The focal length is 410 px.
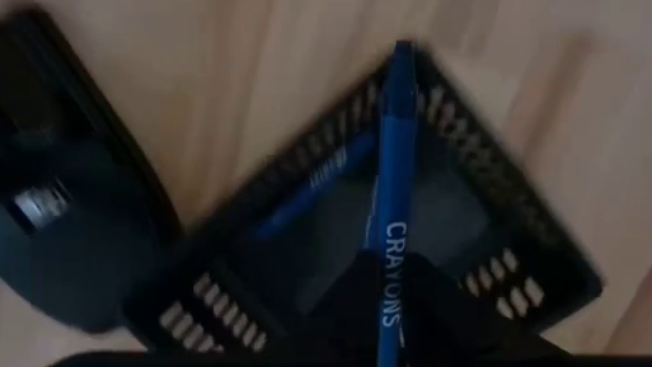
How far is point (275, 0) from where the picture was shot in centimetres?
18.4

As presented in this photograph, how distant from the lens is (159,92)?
0.658 ft

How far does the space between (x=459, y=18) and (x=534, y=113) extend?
0.053 metres

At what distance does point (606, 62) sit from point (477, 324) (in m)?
0.162

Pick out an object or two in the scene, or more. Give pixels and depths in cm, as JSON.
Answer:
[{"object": "blue crayon", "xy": [393, 163], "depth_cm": 8.8}]

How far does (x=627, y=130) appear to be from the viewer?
0.572ft

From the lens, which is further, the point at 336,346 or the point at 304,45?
the point at 304,45

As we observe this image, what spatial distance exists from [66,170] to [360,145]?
0.442ft

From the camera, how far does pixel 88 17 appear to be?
19.7 cm

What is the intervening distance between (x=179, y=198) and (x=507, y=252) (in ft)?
0.527

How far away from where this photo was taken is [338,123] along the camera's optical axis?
0.152 meters

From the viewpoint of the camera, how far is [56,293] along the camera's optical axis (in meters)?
0.216

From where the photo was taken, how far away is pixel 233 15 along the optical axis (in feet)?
0.616

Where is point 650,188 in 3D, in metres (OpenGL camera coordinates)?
(0.151, -0.002, -0.178)

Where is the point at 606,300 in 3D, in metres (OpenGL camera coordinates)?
(0.142, -0.059, -0.193)

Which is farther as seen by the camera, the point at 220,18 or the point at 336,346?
the point at 220,18

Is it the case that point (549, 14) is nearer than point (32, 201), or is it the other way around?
point (549, 14)

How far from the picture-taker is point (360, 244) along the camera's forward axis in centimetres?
19.7
